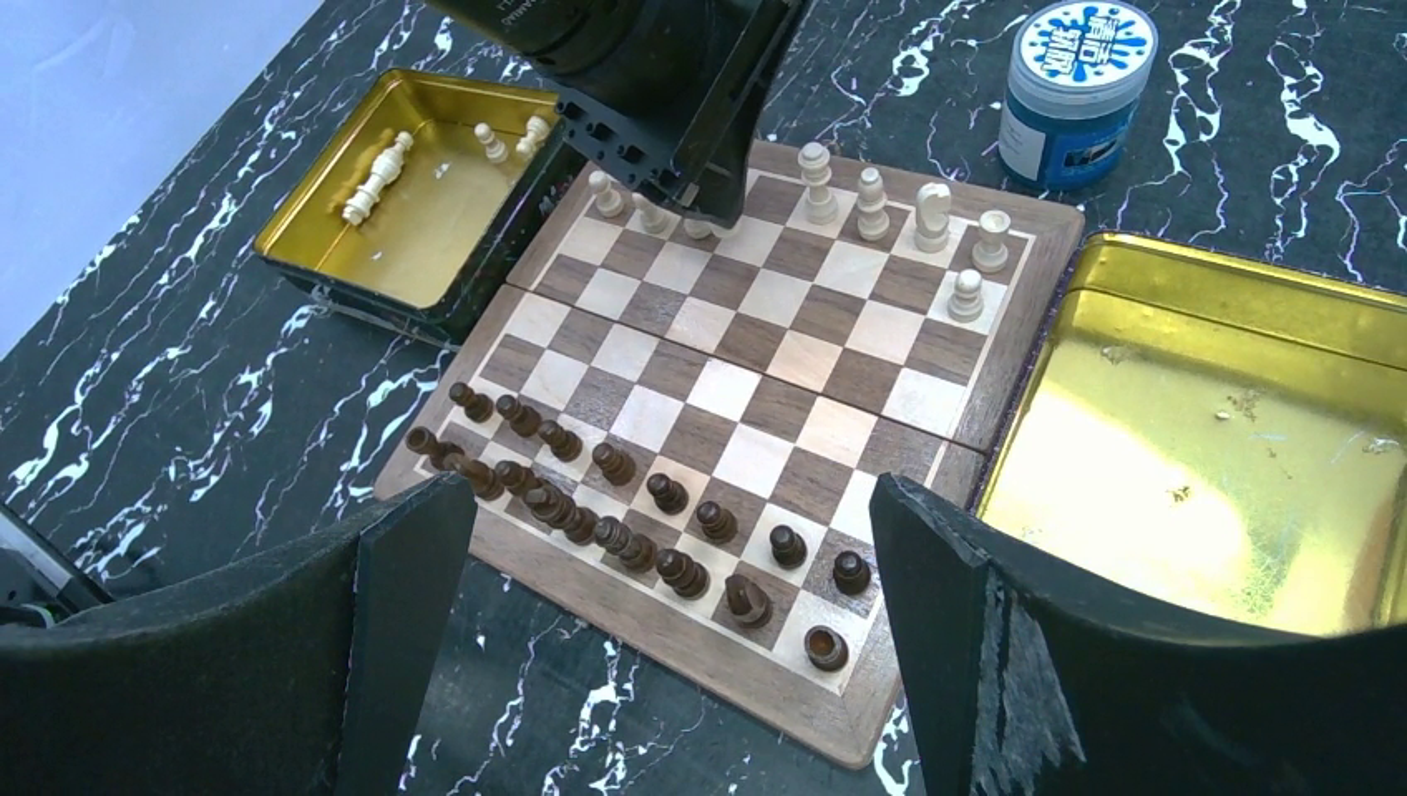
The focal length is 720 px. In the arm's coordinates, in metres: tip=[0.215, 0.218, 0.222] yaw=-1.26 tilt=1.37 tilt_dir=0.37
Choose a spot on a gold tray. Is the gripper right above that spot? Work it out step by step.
Gold tray: at (1198, 471)
Going straight down, the gripper lands at: (800, 639)
Error right in the image ~ 0.177 m
Error up in the image ~ 0.064 m
Image right, in the arm's axes = (cos(yaw), sin(yaw)) = (cos(-1.26), sin(-1.26)) = (0.306, -0.952)
Image up, in the arm's axes = (-sin(yaw), cos(yaw)) = (0.952, 0.306)
Move = error right * image right + error up * image up = 0.177 * (0.306, -0.952) + 0.064 * (0.952, 0.306) = (0.115, -0.149) m
New position = tip + move = (0.215, 0.218) + (0.115, -0.149) = (0.330, 0.069) m
Length of the move = sqrt(0.115**2 + (-0.149)**2) = 0.188 m
Lined up (within 0.02 m)? 0.188 >= 0.02, so no
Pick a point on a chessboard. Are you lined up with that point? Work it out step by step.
Chessboard: at (759, 360)
Going straight down, the gripper lands at: (800, 639)
Error right in the image ~ -0.011 m
Error up in the image ~ 0.137 m
Image right, in the arm's axes = (cos(yaw), sin(yaw)) = (cos(-1.26), sin(-1.26)) = (0.306, -0.952)
Image up, in the arm's axes = (-sin(yaw), cos(yaw)) = (0.952, 0.306)
Move = error right * image right + error up * image up = -0.011 * (0.306, -0.952) + 0.137 * (0.952, 0.306) = (0.127, 0.052) m
New position = tip + move = (0.215, 0.218) + (0.127, 0.052) = (0.342, 0.270) m
Length of the move = sqrt(0.127**2 + 0.052**2) = 0.137 m
Lined up (within 0.02 m)? 0.137 >= 0.02, so no
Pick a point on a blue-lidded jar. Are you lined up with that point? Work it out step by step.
Blue-lidded jar: at (1087, 42)
Going straight down, the gripper lands at: (800, 639)
Error right in the image ~ 0.165 m
Error up in the image ~ 0.260 m
Image right, in the arm's axes = (cos(yaw), sin(yaw)) = (cos(-1.26), sin(-1.26)) = (0.306, -0.952)
Image up, in the arm's axes = (-sin(yaw), cos(yaw)) = (0.952, 0.306)
Move = error right * image right + error up * image up = 0.165 * (0.306, -0.952) + 0.260 * (0.952, 0.306) = (0.298, -0.078) m
New position = tip + move = (0.215, 0.218) + (0.298, -0.078) = (0.513, 0.140) m
Length of the move = sqrt(0.298**2 + (-0.078)**2) = 0.308 m
Lined up (within 0.02 m)? 0.308 >= 0.02, so no
